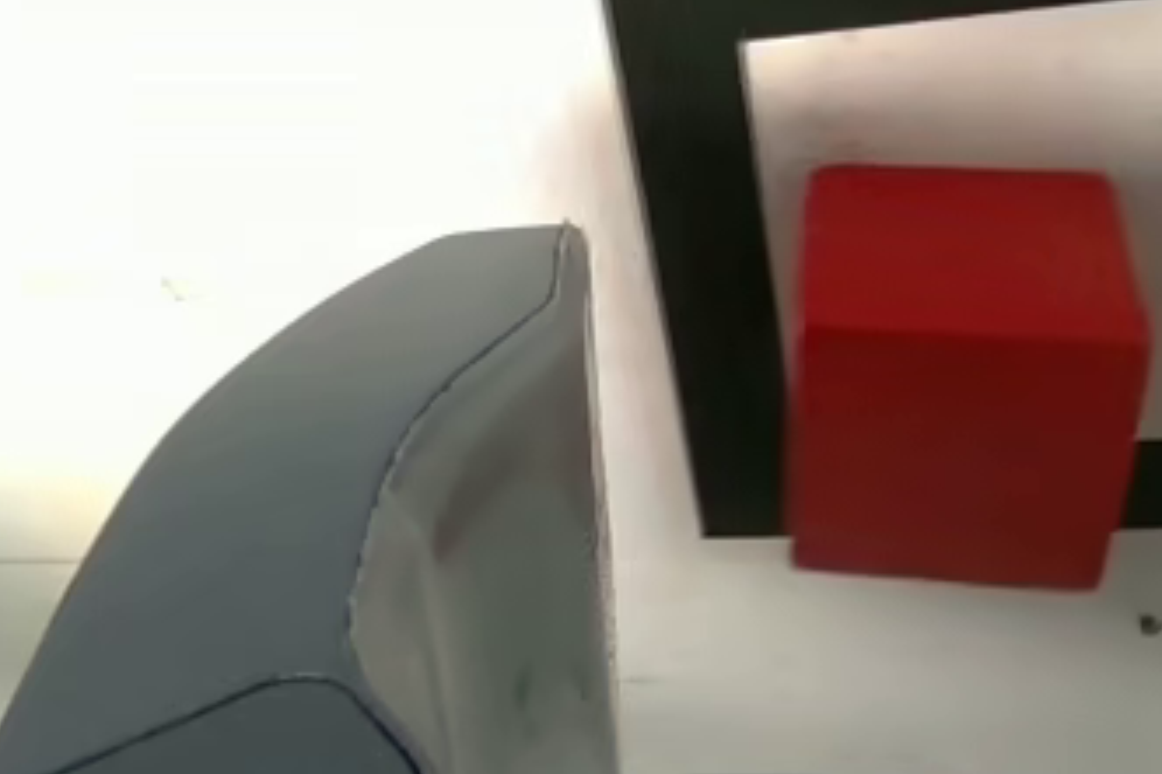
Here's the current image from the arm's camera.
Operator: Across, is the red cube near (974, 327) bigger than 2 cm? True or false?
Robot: True
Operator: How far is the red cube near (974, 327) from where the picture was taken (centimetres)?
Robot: 15.8
